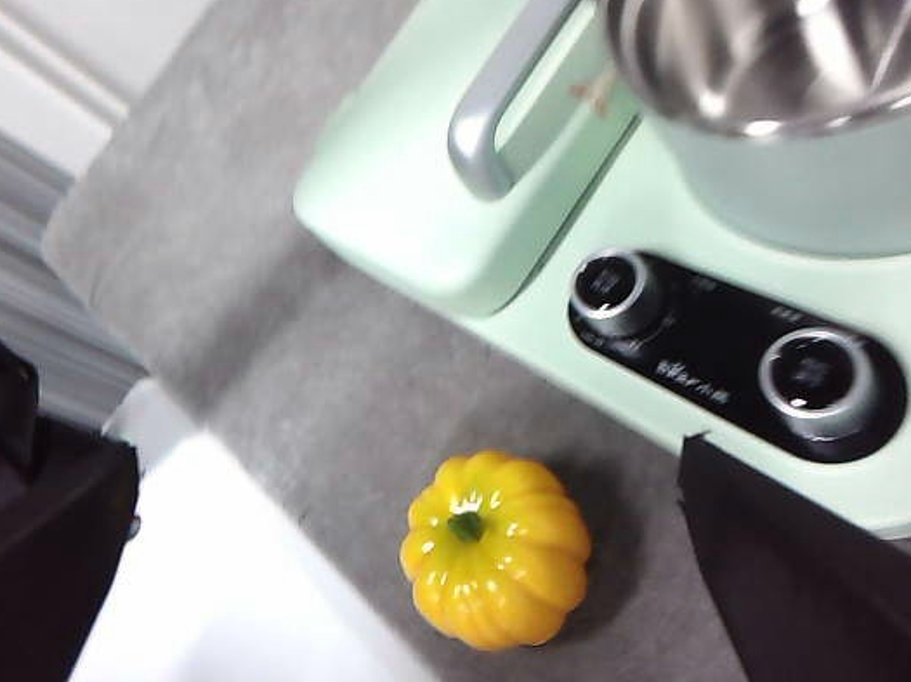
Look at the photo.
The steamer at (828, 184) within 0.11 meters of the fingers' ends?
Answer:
no
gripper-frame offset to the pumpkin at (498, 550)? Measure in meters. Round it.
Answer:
0.04 meters right, then 0.15 meters down, then 0.15 meters forward
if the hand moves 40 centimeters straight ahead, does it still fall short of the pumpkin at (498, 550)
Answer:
no
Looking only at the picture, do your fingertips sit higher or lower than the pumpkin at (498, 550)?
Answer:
higher
